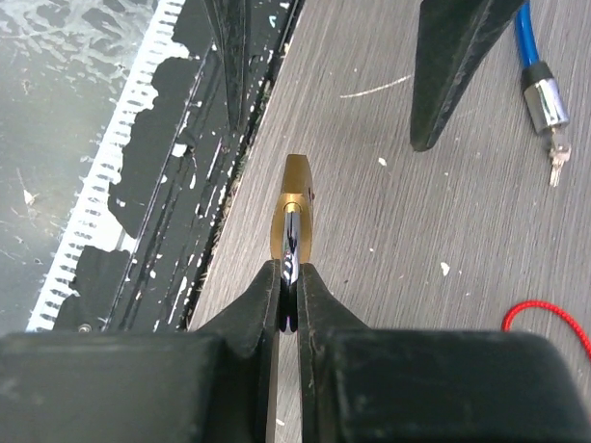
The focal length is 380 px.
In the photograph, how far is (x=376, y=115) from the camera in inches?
13.60

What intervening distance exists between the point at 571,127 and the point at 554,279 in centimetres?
13.7

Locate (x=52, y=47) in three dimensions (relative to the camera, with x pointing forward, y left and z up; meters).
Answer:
(0.371, 0.240, 0.172)

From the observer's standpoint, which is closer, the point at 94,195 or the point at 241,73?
the point at 241,73

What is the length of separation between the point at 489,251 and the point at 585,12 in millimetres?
250

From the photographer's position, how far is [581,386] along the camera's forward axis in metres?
0.294

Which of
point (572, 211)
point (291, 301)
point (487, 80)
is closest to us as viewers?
point (291, 301)

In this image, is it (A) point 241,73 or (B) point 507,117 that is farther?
(B) point 507,117

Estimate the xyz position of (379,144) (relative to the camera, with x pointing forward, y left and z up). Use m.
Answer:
(0.340, -0.075, 0.069)

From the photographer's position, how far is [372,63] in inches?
13.99

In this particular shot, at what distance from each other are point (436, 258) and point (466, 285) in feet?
0.106

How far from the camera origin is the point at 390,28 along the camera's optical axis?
1.186ft

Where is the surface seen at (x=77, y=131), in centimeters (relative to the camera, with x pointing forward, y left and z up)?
(35.3, 20.5, 8.5)

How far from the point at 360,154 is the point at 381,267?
10.1 cm

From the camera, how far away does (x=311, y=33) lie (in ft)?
1.195

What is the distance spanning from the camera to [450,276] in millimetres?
315

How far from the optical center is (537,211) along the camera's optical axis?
12.68 inches

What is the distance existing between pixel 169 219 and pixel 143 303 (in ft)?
0.250

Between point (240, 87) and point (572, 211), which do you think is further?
point (572, 211)

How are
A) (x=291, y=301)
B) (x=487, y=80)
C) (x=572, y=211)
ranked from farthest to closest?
(x=487, y=80)
(x=572, y=211)
(x=291, y=301)

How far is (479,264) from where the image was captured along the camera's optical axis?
0.316 meters

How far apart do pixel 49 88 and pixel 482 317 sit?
446mm

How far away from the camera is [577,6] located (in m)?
0.356
